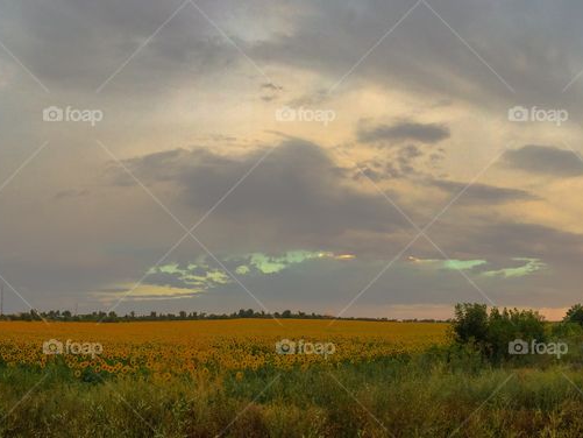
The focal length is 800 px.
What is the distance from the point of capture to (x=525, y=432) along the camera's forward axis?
9616 millimetres

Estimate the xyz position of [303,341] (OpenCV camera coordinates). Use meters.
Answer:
(0.38, 3.99, 25.96)

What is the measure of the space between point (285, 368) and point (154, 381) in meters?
6.17

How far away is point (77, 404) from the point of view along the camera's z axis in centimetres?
1054

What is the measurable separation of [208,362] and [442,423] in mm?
10138

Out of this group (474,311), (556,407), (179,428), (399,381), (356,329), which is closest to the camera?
(179,428)

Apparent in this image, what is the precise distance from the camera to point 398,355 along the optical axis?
24.6 m

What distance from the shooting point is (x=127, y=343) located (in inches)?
857

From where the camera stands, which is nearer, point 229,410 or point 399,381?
point 229,410

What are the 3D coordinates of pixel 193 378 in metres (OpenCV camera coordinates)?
(-1.54, 2.50, 12.59)

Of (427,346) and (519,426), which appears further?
(427,346)

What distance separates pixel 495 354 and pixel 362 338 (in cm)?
530

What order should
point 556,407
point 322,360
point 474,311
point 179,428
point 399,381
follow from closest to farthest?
point 179,428, point 556,407, point 399,381, point 322,360, point 474,311

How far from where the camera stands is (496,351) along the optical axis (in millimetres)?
25101

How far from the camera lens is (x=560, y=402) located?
36.7 ft

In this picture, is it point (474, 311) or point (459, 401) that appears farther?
point (474, 311)

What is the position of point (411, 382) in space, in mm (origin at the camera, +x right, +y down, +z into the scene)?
(1809, 2471, 12106)

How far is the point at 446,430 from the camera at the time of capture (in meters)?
9.43

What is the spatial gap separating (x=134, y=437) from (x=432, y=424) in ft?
11.3

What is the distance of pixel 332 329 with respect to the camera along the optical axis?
118 feet

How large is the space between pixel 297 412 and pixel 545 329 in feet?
69.2

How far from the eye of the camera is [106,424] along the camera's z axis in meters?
8.97

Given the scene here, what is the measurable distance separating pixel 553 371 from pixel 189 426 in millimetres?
9402
